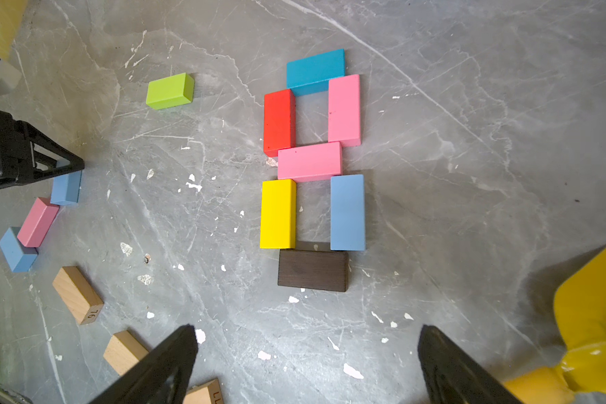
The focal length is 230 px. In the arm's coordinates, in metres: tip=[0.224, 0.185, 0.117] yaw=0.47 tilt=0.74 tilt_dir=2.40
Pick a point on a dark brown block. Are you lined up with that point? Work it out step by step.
Dark brown block: at (313, 270)
Going straight down, the gripper lands at: (342, 300)
Gap right in the image ≈ -0.021 m
Gap up in the image ≈ 0.022 m
Image right, in the arm's axes = (cos(yaw), sin(yaw)) = (cos(0.47), sin(0.47)) = (0.892, 0.453)
Image up, in the arm's axes = (-sin(yaw), cos(yaw)) = (-0.453, 0.892)
Move = gap right × image right + gap up × image up = -0.021 × (0.892, 0.453) + 0.022 × (-0.453, 0.892) = (-0.029, 0.010) m
New position = tip + move = (0.224, 0.185) + (-0.029, 0.010) = (0.195, 0.195) m
Length of the move = √((-0.029)² + 0.010²) = 0.031 m
Lined up (within 0.02 m)? 0.031 ≥ 0.02, so no
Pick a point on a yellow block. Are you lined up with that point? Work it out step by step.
Yellow block: at (278, 213)
Going straight down, the gripper lands at: (342, 300)
Gap right in the image ≈ -0.054 m
Gap up in the image ≈ 0.069 m
Image right, in the arm's axes = (cos(yaw), sin(yaw)) = (cos(0.47), sin(0.47)) = (0.892, 0.453)
Image up, in the arm's axes = (-sin(yaw), cos(yaw)) = (-0.453, 0.892)
Move = gap right × image right + gap up × image up = -0.054 × (0.892, 0.453) + 0.069 × (-0.453, 0.892) = (-0.079, 0.037) m
New position = tip + move = (0.224, 0.185) + (-0.079, 0.037) = (0.145, 0.222) m
Length of the move = √((-0.079)² + 0.037²) = 0.087 m
Lined up (within 0.02 m)? 0.087 ≥ 0.02, so no
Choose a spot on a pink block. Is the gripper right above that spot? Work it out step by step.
Pink block: at (345, 110)
Going straight down, the gripper lands at: (342, 300)
Gap right in the image ≈ 0.009 m
Gap up in the image ≈ 0.155 m
Image right, in the arm's axes = (cos(yaw), sin(yaw)) = (cos(0.47), sin(0.47)) = (0.892, 0.453)
Image up, in the arm's axes = (-sin(yaw), cos(yaw)) = (-0.453, 0.892)
Move = gap right × image right + gap up × image up = 0.009 × (0.892, 0.453) + 0.155 × (-0.453, 0.892) = (-0.062, 0.142) m
New position = tip + move = (0.224, 0.185) + (-0.062, 0.142) = (0.162, 0.327) m
Length of the move = √((-0.062)² + 0.142²) = 0.155 m
Lined up (within 0.02 m)? 0.155 ≥ 0.02, so no
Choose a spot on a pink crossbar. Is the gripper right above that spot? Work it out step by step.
Pink crossbar: at (309, 160)
Going straight down, the gripper lands at: (342, 300)
Gap right in the image ≈ -0.024 m
Gap up in the image ≈ 0.113 m
Image right, in the arm's axes = (cos(yaw), sin(yaw)) = (cos(0.47), sin(0.47)) = (0.892, 0.453)
Image up, in the arm's axes = (-sin(yaw), cos(yaw)) = (-0.453, 0.892)
Move = gap right × image right + gap up × image up = -0.024 × (0.892, 0.453) + 0.113 × (-0.453, 0.892) = (-0.073, 0.090) m
New position = tip + move = (0.224, 0.185) + (-0.073, 0.090) = (0.151, 0.275) m
Length of the move = √((-0.073)² + 0.090²) = 0.116 m
Lined up (within 0.02 m)? 0.116 ≥ 0.02, so no
